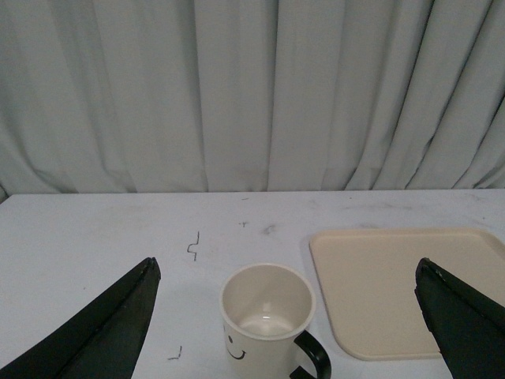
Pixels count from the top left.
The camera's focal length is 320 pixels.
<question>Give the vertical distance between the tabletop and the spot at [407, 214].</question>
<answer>~0.000 m</answer>
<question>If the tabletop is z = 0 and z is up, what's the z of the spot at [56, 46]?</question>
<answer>~0.280 m</answer>
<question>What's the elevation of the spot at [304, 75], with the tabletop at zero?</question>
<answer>~0.235 m</answer>
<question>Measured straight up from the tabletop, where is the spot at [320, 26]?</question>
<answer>~0.303 m</answer>
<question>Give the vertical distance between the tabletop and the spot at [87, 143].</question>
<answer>~0.124 m</answer>
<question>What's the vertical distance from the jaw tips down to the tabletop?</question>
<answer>~0.256 m</answer>
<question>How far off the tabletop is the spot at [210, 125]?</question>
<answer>~0.155 m</answer>
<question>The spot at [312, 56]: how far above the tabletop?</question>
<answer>~0.263 m</answer>
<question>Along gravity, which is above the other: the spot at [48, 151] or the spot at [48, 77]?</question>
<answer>the spot at [48, 77]</answer>
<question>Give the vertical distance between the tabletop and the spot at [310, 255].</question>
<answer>~0.000 m</answer>
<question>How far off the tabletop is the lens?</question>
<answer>~0.327 m</answer>
